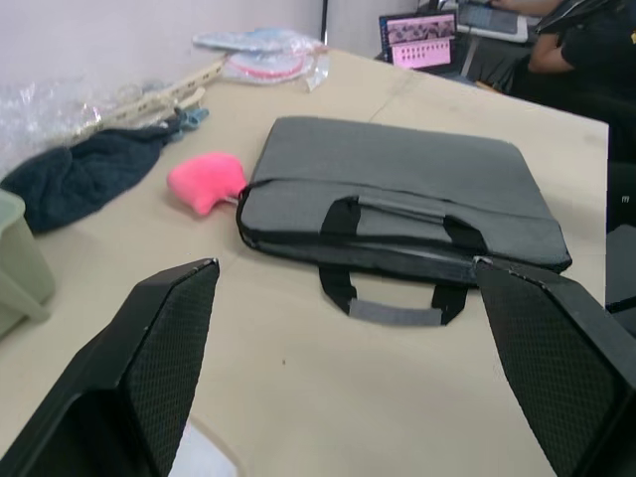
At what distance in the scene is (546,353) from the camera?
72 millimetres

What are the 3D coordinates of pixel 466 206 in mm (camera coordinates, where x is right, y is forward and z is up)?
(179, 465, 38)

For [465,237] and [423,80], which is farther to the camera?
[423,80]

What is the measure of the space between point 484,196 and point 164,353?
0.49 metres

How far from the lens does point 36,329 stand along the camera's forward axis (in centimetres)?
38.0

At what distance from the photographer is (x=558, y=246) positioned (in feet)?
1.41

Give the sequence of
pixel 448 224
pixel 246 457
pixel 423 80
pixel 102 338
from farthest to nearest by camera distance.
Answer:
1. pixel 423 80
2. pixel 448 224
3. pixel 246 457
4. pixel 102 338

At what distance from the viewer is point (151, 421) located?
6.4cm

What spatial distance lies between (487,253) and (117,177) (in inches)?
18.30

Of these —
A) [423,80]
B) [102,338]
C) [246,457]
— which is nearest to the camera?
[102,338]

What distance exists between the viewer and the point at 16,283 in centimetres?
32.8

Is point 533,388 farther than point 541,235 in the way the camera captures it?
No

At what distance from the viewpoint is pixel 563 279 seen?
7.7 cm

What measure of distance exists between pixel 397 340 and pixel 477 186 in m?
0.24

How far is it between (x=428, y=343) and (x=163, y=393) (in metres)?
0.36

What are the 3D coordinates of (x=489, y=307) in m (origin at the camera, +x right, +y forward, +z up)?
(0.043, 0.097, -0.017)

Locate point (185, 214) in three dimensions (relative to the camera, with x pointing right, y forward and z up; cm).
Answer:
(-17.3, 51.7, 3.2)

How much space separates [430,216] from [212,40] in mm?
780

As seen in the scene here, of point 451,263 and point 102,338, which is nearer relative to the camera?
point 102,338

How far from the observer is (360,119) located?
2.338ft

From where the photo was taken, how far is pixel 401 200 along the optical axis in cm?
46.4

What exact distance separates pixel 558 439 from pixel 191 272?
78mm

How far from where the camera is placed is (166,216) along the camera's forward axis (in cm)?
51.4
